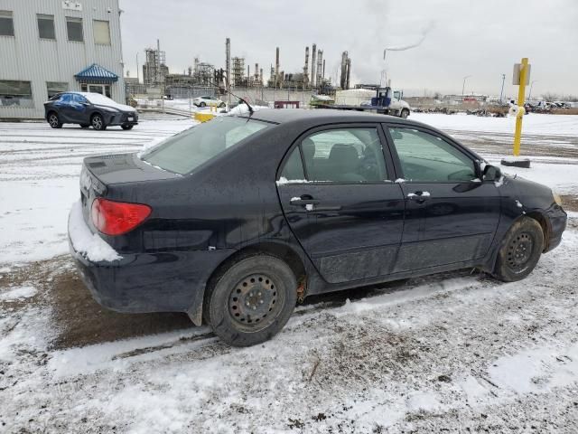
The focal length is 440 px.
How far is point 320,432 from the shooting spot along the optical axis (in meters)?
2.21

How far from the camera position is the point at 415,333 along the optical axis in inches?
126

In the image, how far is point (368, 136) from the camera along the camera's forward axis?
3.35 meters

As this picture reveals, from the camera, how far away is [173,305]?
2695mm

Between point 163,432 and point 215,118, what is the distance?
250 cm

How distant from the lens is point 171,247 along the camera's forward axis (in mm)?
2570

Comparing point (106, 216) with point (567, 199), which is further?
point (567, 199)

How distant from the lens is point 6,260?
4156 millimetres

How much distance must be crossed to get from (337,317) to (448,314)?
36.0 inches

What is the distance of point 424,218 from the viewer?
3389 mm

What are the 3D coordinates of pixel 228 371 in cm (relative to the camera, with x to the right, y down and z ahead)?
(-37, 95, 268)

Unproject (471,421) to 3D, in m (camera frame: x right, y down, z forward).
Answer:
(0.98, 1.09, 2.32)

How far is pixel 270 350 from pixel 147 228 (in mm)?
1155

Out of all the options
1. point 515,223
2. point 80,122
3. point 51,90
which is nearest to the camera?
point 515,223

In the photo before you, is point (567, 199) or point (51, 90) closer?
point (567, 199)

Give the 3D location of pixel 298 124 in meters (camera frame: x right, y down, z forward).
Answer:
(0.07, -0.65, 3.07)

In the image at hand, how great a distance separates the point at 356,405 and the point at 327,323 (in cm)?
90

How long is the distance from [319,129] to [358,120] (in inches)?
15.5

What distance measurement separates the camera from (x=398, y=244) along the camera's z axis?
3336 millimetres

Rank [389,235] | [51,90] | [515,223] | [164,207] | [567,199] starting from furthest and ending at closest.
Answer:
[51,90] → [567,199] → [515,223] → [389,235] → [164,207]

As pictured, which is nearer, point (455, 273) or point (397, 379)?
point (397, 379)

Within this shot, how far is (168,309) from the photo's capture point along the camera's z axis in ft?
8.88

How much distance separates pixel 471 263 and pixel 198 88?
66570mm
